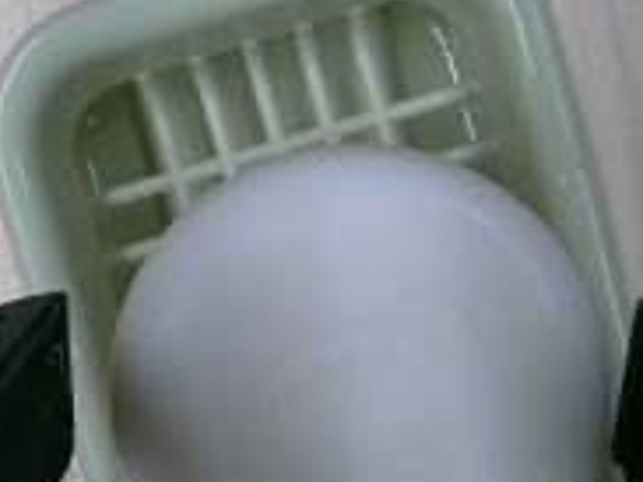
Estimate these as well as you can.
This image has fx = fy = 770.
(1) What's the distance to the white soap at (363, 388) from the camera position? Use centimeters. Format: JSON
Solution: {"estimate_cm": 8.7}
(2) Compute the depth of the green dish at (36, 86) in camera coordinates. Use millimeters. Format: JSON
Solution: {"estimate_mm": 108}
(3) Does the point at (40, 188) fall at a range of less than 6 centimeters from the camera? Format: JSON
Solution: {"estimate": false}
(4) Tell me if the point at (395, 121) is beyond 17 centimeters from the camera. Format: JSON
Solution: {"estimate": false}
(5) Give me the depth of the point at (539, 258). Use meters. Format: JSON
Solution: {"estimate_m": 0.076}
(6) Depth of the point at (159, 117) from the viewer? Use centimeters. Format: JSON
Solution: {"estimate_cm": 12.5}
